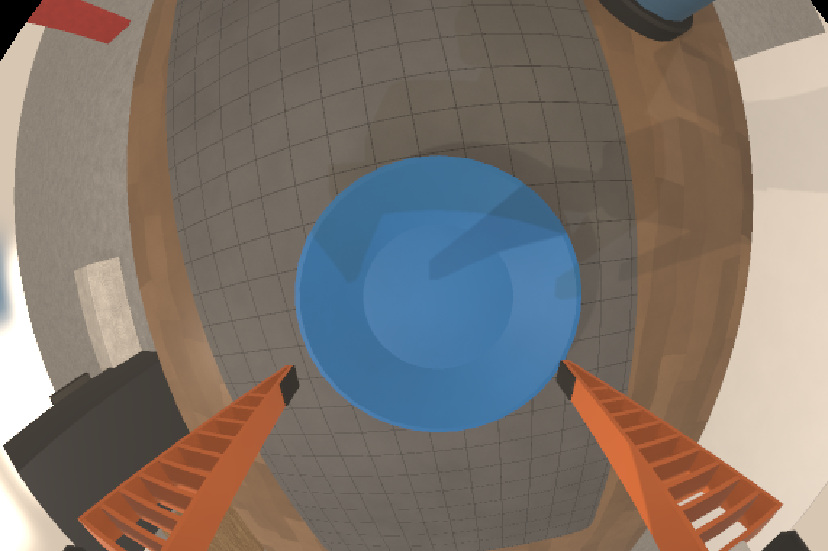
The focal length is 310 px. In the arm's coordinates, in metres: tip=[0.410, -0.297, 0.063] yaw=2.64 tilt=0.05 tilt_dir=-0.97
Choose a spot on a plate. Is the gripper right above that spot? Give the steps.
Plate: at (438, 293)
Where the gripper would land: (431, 320)
Error right in the picture ≈ 0.005 m
Error up in the picture ≈ 0.016 m
Picture right, in the arm's axes = (cos(yaw), sin(yaw)) = (cos(2.64), sin(2.64)) = (-0.877, 0.481)
Picture up, in the arm's axes = (-sin(yaw), cos(yaw)) = (-0.481, -0.877)
Move = error right · picture right + error up · picture up = 0.005 · (-0.877, 0.481) + 0.016 · (-0.481, -0.877) = (-0.012, -0.012) m
Target = tip + move = (0.410, -0.297) + (-0.012, -0.012) = (0.398, -0.309) m
Distance to move = √((-0.012)² + (-0.012)²) = 0.017 m
Lined up (within 0.02 m)? 0.017 < 0.02, so yes
